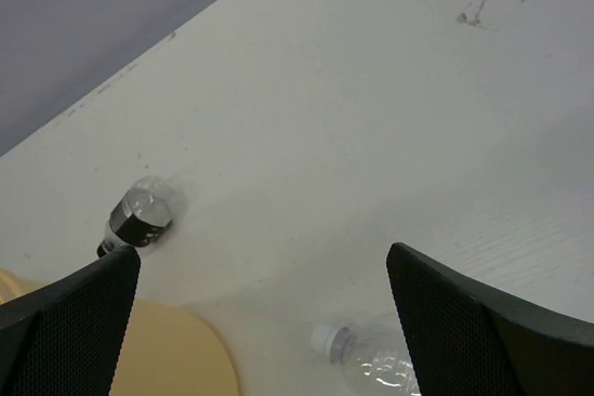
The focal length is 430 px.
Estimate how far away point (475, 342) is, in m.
0.09
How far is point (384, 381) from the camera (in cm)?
36.6
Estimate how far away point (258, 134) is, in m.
0.52
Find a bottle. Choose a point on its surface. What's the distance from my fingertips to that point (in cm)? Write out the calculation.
Where the fingertips would meet: pixel (263, 243), depth ≈ 14.9 cm
Bottle: pixel (140, 220), depth ≈ 49.7 cm
Forward = object depth - fingertip depth = 49.7 - 14.9 = 34.8 cm
Right of the fingertips ≈ -14.7 cm
Down from the fingertips ≈ 1.5 cm
Straight-line distance = √(forward² + right² + down²) = √(34.8² + (-14.7)² + 1.5²) = 37.8 cm
